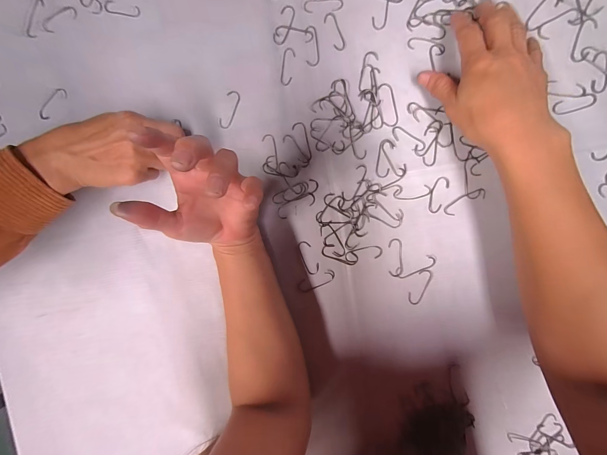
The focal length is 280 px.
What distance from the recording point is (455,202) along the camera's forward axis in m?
0.307

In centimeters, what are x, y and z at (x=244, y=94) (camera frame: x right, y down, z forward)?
(-6.8, -15.4, 31.9)

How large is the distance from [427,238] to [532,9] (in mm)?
257

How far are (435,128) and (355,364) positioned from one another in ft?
0.939

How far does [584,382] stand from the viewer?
20.8 cm

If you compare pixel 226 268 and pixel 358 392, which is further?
pixel 358 392

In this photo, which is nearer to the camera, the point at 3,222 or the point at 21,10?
the point at 3,222

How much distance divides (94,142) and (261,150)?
6.25 inches

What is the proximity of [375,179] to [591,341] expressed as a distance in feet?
0.726

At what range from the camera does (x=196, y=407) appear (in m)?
0.347

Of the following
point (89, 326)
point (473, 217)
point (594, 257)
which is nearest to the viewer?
point (594, 257)

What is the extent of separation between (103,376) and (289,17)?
1.637ft

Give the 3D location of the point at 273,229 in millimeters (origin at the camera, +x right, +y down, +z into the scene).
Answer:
(-36, 2, 325)

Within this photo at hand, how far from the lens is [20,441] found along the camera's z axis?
0.376m

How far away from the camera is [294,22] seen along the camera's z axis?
30.5 centimetres

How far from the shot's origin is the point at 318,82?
30.9cm

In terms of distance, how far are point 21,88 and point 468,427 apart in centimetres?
67.5

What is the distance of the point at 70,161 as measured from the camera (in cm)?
25.0

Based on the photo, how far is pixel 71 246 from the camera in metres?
0.350

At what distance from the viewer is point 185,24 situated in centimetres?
31.4

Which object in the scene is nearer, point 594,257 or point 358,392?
point 594,257

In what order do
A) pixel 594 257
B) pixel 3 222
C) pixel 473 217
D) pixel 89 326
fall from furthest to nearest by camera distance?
1. pixel 89 326
2. pixel 473 217
3. pixel 3 222
4. pixel 594 257

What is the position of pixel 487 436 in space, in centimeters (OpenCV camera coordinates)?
(21.5, 24.4, 32.1)
